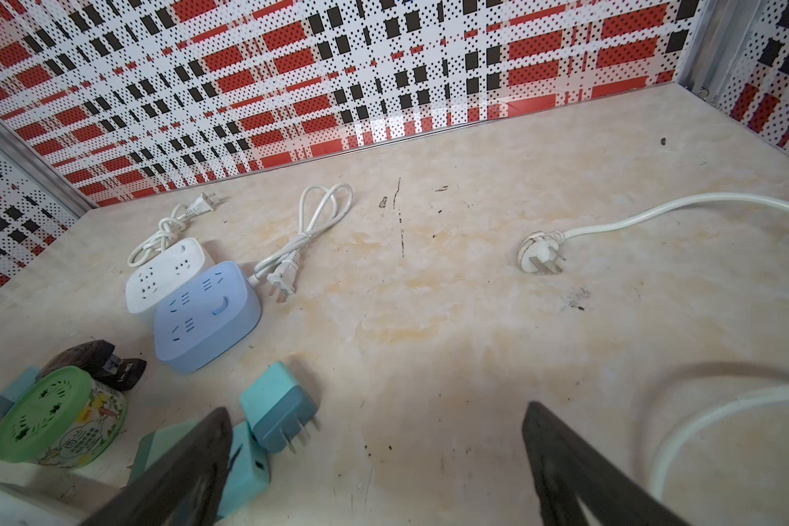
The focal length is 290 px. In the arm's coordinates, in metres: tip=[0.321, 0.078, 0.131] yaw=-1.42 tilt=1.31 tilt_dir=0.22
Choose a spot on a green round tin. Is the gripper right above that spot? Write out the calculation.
Green round tin: pixel (56, 419)
Spot straight below the gripper: (425, 504)
Offset right in the image ≈ -0.270 m
Offset up in the image ≈ 0.055 m
Image right, in the arm's axes = (cos(yaw), sin(yaw)) = (cos(-1.42), sin(-1.42)) = (0.150, -0.989)
Image up, in the arm's axes = (-sin(yaw), cos(yaw)) = (0.989, 0.150)
Move = offset right * image right + offset up * image up = -0.270 * (0.150, -0.989) + 0.055 * (0.989, 0.150) = (0.014, 0.275) m
Goal = tip + move = (0.321, 0.078) + (0.014, 0.275) = (0.335, 0.353) m
Length of the move = sqrt(0.014^2 + 0.275^2) = 0.275 m
Lined up (within 0.02 m)? 0.275 >= 0.02, so no
